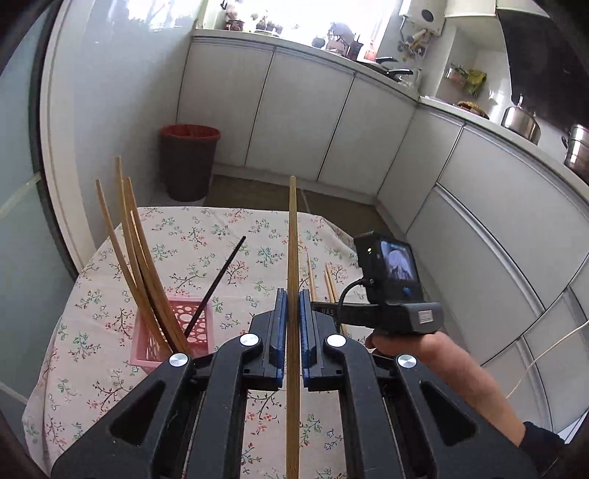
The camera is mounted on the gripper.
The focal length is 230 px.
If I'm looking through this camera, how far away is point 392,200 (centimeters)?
117.6 centimeters
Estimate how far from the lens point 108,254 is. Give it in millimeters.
306 millimeters
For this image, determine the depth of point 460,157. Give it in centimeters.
71.6 centimeters
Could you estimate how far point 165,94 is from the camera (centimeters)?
67.4 centimeters
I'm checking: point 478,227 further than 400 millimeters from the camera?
yes
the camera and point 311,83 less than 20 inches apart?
no
